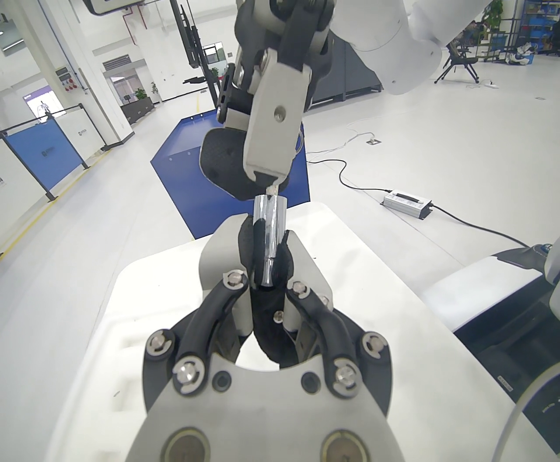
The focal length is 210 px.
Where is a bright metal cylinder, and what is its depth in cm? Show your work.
Pixel: (269, 209)
Opposite edges: (265, 286), (271, 195)
Span in the image = √((271 − 265)² + (286 − 195)²) = 91 px
Real span ≈ 4.8 cm
Distance from the camera = focal length × real span ÷ span in the image = 210 × 4.8 ÷ 91 = 11.1 cm
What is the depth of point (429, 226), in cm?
126.9
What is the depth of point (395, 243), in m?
1.23
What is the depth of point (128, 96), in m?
5.65
